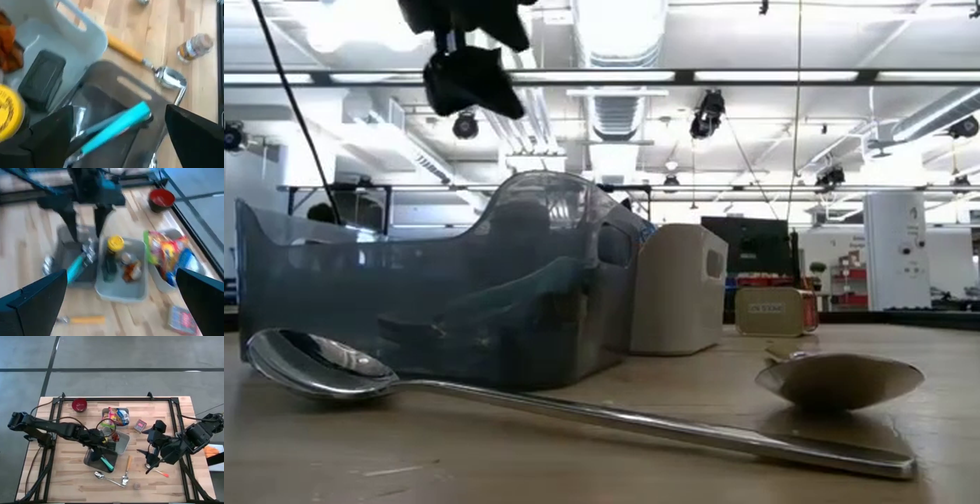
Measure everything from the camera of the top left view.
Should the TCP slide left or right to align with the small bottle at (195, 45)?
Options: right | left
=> right
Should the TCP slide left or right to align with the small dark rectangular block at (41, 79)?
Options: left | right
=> left
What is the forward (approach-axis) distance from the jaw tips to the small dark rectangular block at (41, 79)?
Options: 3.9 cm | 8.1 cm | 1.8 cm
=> 8.1 cm
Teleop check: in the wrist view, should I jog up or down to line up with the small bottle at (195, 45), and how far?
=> Up by 0.4 cm
